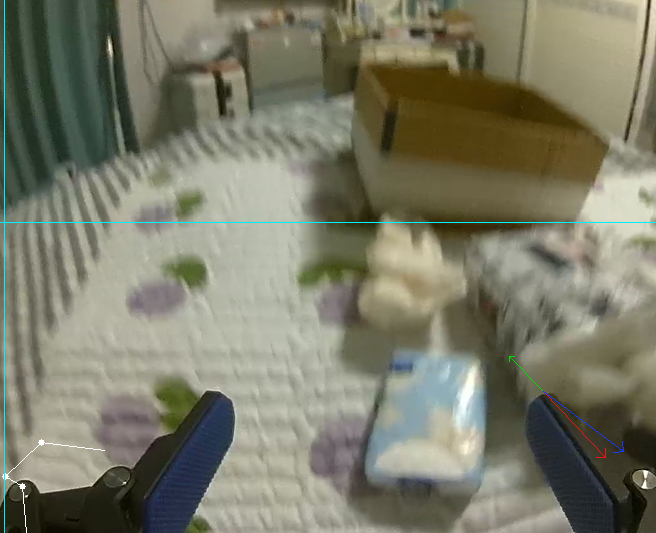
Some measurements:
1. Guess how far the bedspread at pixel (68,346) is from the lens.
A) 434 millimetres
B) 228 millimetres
B)
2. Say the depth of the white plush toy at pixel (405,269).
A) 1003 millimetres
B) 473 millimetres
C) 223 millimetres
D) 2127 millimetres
C)
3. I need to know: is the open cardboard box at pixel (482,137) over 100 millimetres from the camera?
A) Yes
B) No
A)
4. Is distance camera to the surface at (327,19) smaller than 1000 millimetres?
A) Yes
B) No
B)
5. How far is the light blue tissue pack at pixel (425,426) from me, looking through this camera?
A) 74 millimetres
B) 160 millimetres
B)
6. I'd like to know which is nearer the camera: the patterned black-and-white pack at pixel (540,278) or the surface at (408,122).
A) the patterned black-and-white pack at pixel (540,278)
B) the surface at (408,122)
A)
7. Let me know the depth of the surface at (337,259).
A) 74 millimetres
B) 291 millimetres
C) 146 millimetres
B)
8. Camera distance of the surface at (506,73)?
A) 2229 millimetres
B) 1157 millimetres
A)
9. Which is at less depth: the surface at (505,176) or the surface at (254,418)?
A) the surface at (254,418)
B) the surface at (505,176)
A)
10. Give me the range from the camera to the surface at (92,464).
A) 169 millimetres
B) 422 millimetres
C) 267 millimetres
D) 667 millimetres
A)
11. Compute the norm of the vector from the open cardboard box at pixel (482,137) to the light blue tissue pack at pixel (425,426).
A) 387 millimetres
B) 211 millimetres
B)
